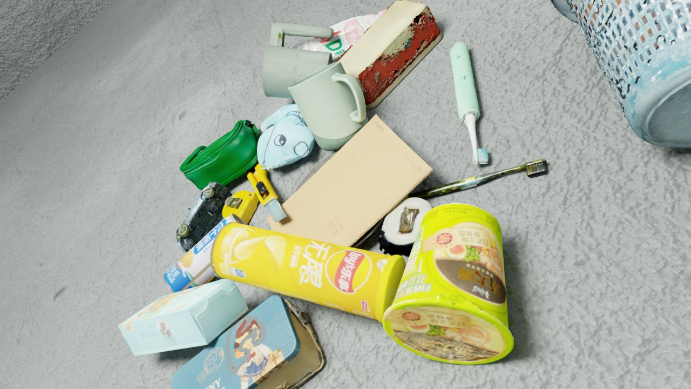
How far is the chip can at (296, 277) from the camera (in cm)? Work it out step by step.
Edges: (214, 241), (397, 290)
Actual size parallel to the image plane ~ 20.9 cm
Apparent size = sqrt((397 - 214)**2 + (290 - 241)**2) = 189 px
Focal length ~ 500 px
Depth = focal length * actual size / apparent size = 500 * 20.9 / 189 = 55.3 cm
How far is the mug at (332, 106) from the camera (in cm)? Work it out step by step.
Edges: (306, 76), (343, 145)
Actual size parallel to the image plane ~ 10.9 cm
Apparent size = sqrt((343 - 306)**2 + (145 - 76)**2) = 78 px
Depth = focal length * actual size / apparent size = 500 * 10.9 / 78 = 69.9 cm
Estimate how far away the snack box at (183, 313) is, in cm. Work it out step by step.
Edges: (123, 337), (245, 302)
Actual size parallel to the image plane ~ 16.2 cm
Apparent size = sqrt((245 - 123)**2 + (337 - 302)**2) = 127 px
Depth = focal length * actual size / apparent size = 500 * 16.2 / 127 = 63.8 cm
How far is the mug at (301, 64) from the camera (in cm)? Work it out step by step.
Edges: (290, 23), (290, 98)
Actual size parallel to the image plane ~ 12.3 cm
Apparent size = 98 - 23 = 75 px
Depth = focal length * actual size / apparent size = 500 * 12.3 / 75 = 82.0 cm
